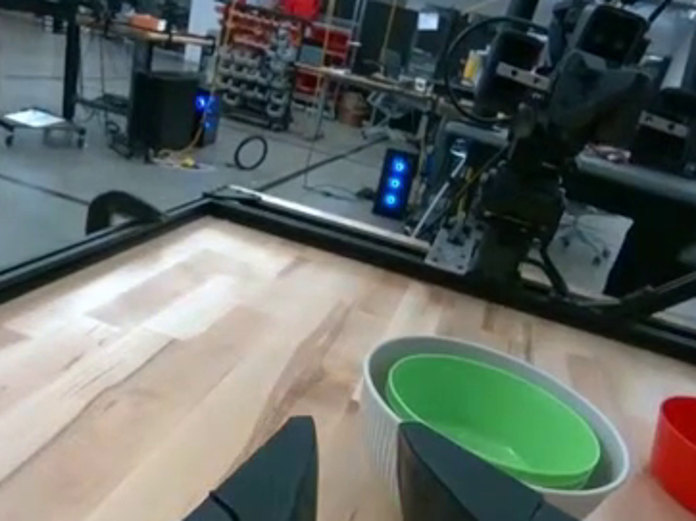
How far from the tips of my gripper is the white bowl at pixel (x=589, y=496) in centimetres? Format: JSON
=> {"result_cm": 24.0}
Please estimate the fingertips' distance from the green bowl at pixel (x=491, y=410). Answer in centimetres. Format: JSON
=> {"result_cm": 33.4}
